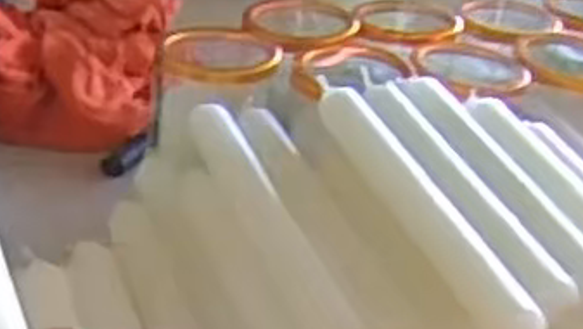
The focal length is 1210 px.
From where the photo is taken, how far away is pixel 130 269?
22.42 inches

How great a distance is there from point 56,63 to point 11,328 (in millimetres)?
520

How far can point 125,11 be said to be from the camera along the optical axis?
95.8 cm

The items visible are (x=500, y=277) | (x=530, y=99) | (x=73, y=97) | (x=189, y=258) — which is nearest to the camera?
(x=500, y=277)

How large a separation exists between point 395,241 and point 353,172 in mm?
61

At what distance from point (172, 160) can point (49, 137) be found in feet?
0.870

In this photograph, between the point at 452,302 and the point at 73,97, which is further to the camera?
the point at 73,97

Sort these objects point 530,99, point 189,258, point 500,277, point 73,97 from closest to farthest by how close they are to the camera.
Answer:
point 500,277 → point 189,258 → point 530,99 → point 73,97

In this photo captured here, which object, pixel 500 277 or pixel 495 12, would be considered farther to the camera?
pixel 495 12

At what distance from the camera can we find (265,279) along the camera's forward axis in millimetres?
519

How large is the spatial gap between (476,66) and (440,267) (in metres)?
0.296

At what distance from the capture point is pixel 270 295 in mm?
510

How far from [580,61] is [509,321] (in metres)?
0.323

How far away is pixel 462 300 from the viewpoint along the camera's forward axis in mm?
469

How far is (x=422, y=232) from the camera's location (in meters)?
0.503

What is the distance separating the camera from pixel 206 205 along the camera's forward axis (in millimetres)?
579

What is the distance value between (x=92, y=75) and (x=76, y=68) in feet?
0.040

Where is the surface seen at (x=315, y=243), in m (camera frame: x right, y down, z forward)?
(0.011, 0.033, 0.521)

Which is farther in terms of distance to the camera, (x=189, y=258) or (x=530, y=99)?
(x=530, y=99)

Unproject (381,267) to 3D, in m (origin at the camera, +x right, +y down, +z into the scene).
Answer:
(0.037, 0.042, 0.496)

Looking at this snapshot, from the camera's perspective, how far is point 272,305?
50.6 cm

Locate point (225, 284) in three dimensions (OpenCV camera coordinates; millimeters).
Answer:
(-28, 52, 530)

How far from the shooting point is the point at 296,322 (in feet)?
1.616
